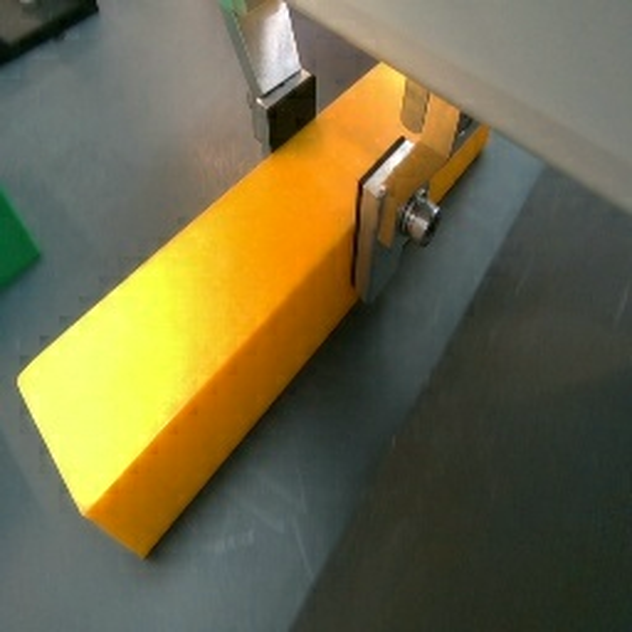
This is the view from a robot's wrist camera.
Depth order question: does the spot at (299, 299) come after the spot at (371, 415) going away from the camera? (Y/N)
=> N
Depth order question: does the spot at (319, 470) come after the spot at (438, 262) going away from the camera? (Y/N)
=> N
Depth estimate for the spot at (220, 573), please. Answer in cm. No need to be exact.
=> 11
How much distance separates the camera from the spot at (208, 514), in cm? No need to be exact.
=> 12
